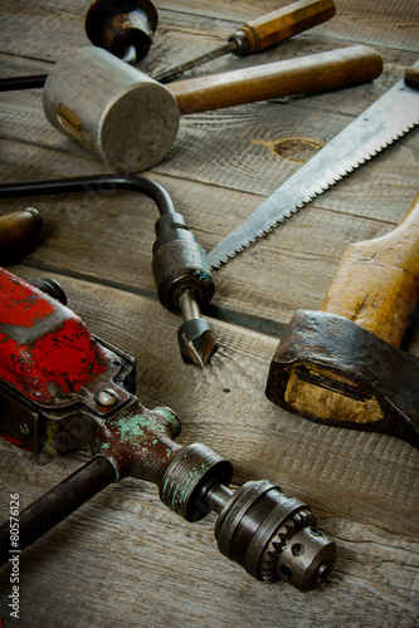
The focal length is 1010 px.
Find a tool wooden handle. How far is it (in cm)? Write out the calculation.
Position in the image: (279, 78)
Endpoints: (176, 98), (380, 60)
Size in the image = √((380 - 176)² + (98 - 60)²) = 208 px
True size ≈ 18.4 cm
Distance from the camera = focal length · true size / size in the image = 1010 · 18.4 / 208 = 89.3 cm
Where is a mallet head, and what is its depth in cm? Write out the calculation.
Position in the image: (111, 109)
Endpoints: (52, 68), (169, 148)
Size in the image = √((169 - 52)² + (148 - 68)²) = 142 px
True size ≈ 11.1 cm
Distance from the camera = focal length · true size / size in the image = 1010 · 11.1 / 142 = 79.0 cm
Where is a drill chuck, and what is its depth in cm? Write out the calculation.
Position in the image: (249, 520)
Endpoints: (169, 464), (329, 574)
Size in the image = √((329 - 169)² + (574 - 464)²) = 194 px
True size ≈ 10.2 cm
Distance from the camera = focal length · true size / size in the image = 1010 · 10.2 / 194 = 53.1 cm
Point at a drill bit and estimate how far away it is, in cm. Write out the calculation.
Position in the image: (194, 333)
Endpoints: (186, 289), (201, 367)
Size in the image = √((201 - 186)² + (367 - 289)²) = 79 px
True size ≈ 5.0 cm
Distance from the camera = focal length · true size / size in the image = 1010 · 5.0 / 79 = 63.9 cm
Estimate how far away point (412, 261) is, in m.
0.647
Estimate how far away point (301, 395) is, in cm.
60.6
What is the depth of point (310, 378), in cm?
59.4
